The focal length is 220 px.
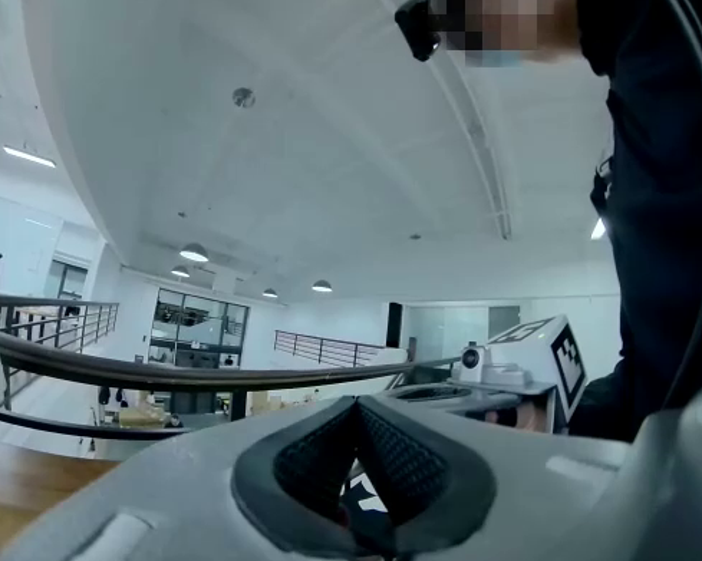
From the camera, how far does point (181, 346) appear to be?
6070 millimetres

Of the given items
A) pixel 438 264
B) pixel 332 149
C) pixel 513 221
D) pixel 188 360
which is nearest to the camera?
pixel 332 149

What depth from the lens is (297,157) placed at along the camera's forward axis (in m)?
2.949

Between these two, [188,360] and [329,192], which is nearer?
[329,192]

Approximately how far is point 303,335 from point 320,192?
457.7 cm

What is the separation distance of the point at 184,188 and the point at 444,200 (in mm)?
4896

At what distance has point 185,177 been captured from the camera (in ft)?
10.665

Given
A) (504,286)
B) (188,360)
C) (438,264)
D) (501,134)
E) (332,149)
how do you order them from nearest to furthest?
(501,134) → (332,149) → (504,286) → (438,264) → (188,360)

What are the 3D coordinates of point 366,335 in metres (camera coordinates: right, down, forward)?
(0.441, 1.542, 5.974)

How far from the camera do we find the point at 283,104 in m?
2.104

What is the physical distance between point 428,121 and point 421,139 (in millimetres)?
295

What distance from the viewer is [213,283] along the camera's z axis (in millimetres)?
5902

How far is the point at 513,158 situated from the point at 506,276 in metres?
2.637

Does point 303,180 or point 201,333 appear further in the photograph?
point 201,333

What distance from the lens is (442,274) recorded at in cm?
478.3

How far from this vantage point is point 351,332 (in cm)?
616.2

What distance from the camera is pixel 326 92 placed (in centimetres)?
195.3

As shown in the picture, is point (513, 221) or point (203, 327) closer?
point (513, 221)

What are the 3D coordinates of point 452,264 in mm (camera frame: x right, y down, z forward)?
(2325, -381, 4668)

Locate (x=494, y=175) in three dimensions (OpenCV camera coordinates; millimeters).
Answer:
(1927, -1454, 2474)

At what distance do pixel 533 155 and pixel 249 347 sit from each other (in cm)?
826.3

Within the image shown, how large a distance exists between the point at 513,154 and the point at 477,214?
1.622 metres

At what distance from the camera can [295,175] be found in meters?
3.341
